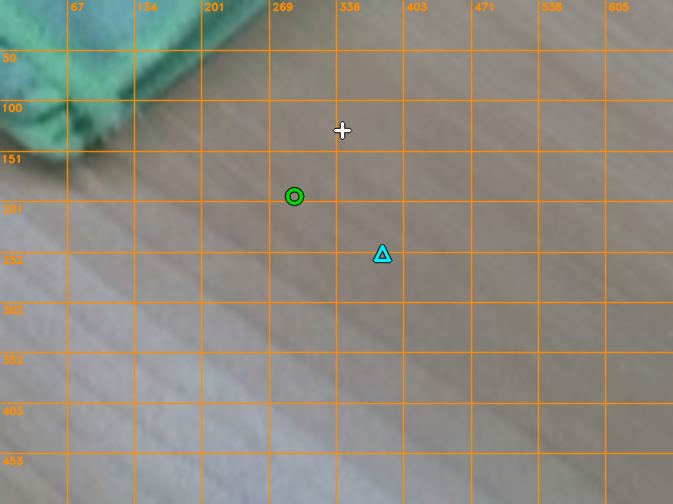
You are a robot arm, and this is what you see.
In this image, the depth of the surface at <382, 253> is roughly 18.7 centimetres.
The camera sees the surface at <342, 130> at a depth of 20.0 centimetres.
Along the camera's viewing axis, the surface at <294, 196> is 19.0 centimetres out.
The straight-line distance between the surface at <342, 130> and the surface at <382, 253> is 2.9 centimetres.
